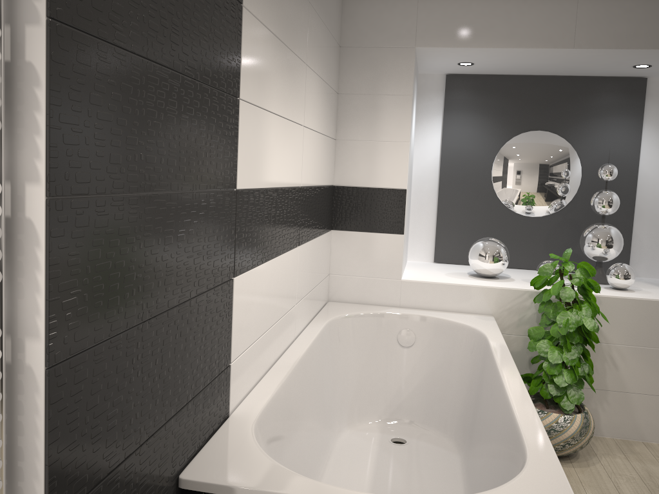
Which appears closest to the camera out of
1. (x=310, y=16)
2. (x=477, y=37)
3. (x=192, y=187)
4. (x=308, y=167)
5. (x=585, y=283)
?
(x=192, y=187)

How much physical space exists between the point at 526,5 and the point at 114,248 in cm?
296

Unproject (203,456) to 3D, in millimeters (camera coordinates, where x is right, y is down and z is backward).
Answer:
(-348, 576, -1594)

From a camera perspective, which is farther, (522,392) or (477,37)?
(477,37)

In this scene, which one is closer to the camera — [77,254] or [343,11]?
[77,254]

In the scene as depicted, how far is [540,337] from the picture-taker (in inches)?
125

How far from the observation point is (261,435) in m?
1.89

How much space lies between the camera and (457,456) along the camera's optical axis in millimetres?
3019

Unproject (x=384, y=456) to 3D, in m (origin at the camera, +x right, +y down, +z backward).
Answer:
(0.28, 1.08, -2.97)

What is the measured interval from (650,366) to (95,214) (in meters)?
3.32

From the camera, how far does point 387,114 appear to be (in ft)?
11.2

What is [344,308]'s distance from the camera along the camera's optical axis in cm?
343

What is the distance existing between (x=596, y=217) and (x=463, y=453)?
205 centimetres

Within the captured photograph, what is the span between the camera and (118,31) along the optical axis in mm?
1064

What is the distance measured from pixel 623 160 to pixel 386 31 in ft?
6.37

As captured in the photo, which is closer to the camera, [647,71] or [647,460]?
[647,460]

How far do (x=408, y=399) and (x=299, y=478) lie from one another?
1.98 meters

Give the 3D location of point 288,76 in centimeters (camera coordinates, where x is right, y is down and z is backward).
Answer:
(-16, -69, -230)

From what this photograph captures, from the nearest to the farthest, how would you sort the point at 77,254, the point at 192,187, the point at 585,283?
the point at 77,254 → the point at 192,187 → the point at 585,283

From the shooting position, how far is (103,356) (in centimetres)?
110

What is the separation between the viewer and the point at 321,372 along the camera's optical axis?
291 centimetres

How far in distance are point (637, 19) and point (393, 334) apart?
7.35ft

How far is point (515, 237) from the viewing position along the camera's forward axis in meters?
4.17
